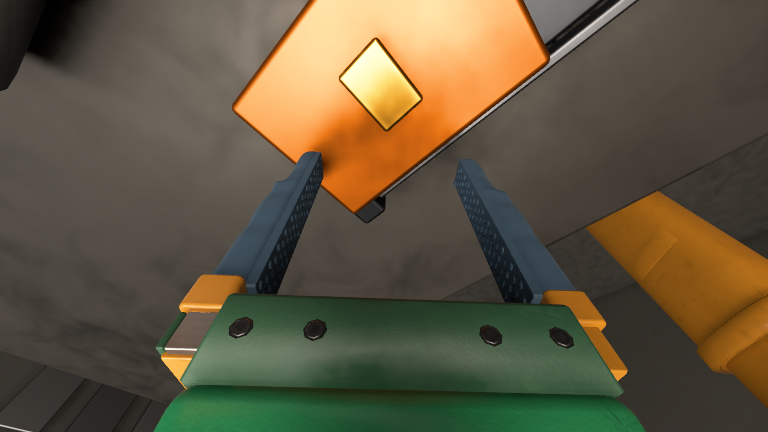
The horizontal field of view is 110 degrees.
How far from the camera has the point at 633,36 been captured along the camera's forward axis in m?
0.150

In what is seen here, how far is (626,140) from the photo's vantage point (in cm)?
18.3

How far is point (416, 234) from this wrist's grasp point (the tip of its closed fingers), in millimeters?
84

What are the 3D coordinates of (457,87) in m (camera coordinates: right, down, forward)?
(0.037, -0.065, 0.138)

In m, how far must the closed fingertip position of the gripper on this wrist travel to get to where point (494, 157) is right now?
0.079

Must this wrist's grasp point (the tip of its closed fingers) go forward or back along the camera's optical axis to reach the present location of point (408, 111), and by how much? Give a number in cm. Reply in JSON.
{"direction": "back", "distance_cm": 2.6}

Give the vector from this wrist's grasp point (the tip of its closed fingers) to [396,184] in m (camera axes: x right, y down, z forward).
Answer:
(0.005, 0.008, 0.019)

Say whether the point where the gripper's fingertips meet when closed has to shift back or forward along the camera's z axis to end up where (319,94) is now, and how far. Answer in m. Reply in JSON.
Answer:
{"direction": "back", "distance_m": 0.024}

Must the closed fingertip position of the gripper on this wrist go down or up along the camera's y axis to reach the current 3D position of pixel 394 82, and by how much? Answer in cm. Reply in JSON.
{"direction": "up", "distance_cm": 3.5}

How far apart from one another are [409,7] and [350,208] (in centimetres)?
11.2

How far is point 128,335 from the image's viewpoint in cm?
33.2

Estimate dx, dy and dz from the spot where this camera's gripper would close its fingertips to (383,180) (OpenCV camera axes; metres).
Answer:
(-0.004, 0.007, 0.004)

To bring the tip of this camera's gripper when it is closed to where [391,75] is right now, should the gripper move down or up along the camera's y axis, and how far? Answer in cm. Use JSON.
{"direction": "up", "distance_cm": 3.8}

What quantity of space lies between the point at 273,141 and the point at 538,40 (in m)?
0.144

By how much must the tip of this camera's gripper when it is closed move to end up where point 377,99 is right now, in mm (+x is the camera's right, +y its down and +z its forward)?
(-7, -29, -30)

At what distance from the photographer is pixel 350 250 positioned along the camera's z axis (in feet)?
0.803

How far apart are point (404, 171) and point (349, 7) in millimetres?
84

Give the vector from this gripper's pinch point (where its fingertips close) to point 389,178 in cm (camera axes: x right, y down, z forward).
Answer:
(0.0, 0.6, 0.3)

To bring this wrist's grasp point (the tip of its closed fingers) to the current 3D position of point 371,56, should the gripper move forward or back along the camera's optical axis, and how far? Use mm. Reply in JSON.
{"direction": "back", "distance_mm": 40}

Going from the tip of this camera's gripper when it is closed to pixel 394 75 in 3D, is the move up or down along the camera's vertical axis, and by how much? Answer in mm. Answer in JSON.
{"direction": "up", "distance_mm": 38}
